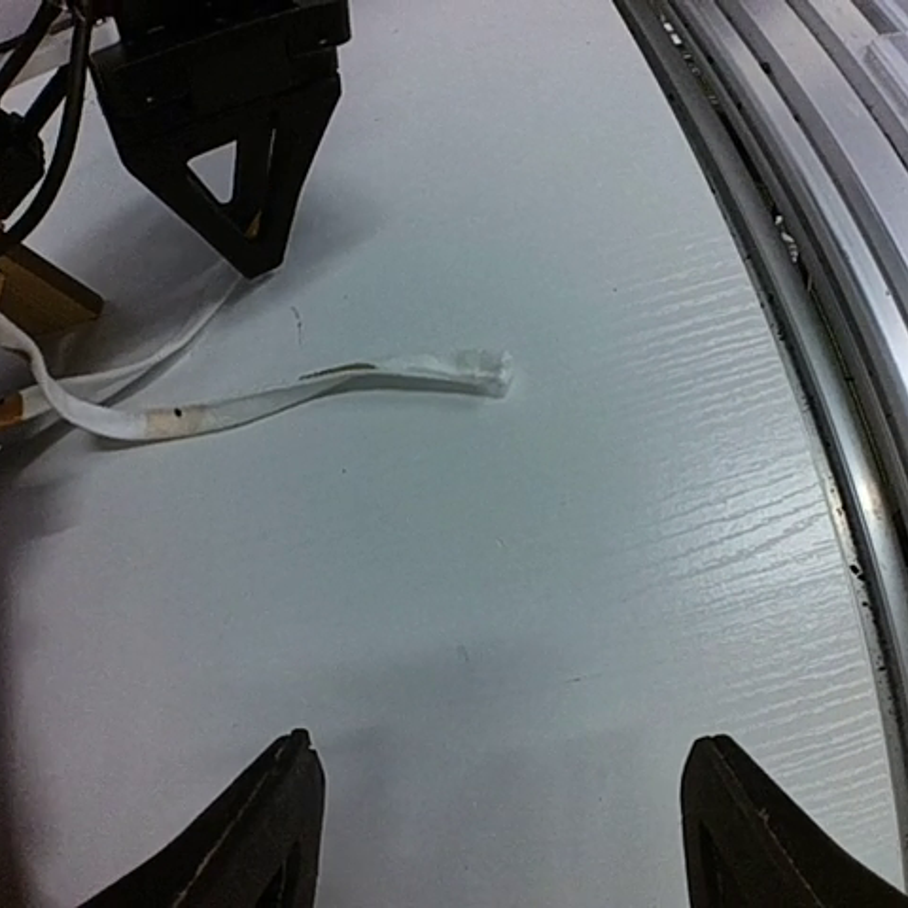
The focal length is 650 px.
* **TCP approach offset of the metal rail at pixel x=905, y=379:** 0.09 metres
* **hand lateral shift for the metal rail at pixel x=905, y=379:** right: 0.11 metres
